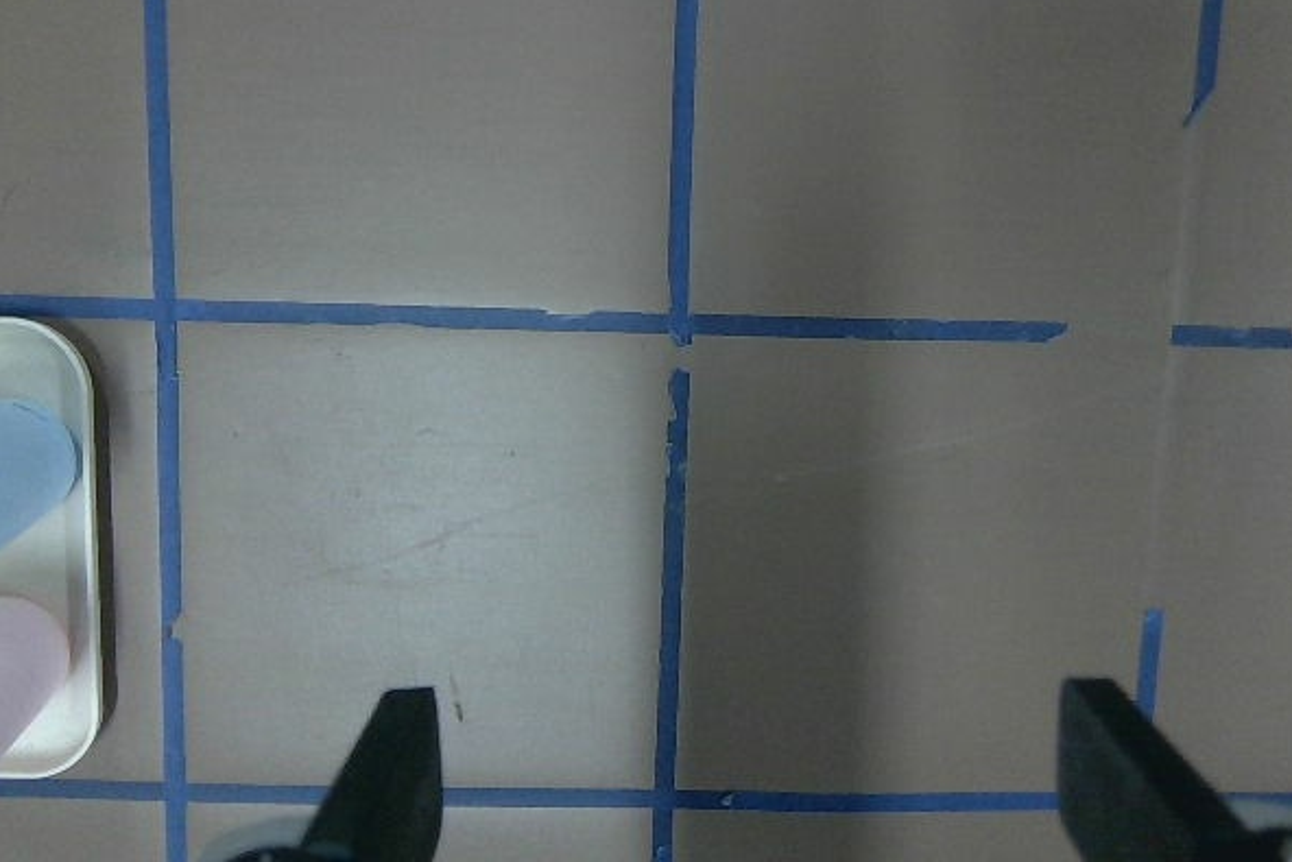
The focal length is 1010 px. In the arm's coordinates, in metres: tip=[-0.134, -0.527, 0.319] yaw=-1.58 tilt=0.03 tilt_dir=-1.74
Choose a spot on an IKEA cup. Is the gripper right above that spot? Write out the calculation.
IKEA cup: pixel (16, 446)
Spot straight below the gripper: (672, 388)
Offset right in the picture ≈ -0.275 m
Offset up in the picture ≈ -0.012 m
Picture right, in the arm's axes = (cos(yaw), sin(yaw)) = (cos(-1.58), sin(-1.58)) = (-0.009, -1.000)
Picture up, in the arm's axes = (-sin(yaw), cos(yaw)) = (1.000, -0.009)
Move = offset right × picture right + offset up × picture up = -0.275 × (-0.009, -1.000) + (-0.012) × (1.000, -0.009) = (-0.010, 0.275) m
Goal = tip + move = (-0.134, -0.527) + (-0.010, 0.275) = (-0.144, -0.252) m
Length of the move = √((-0.010)² + 0.275²) = 0.275 m
Lined up (within 0.02 m)? 0.275 ≥ 0.02, so no
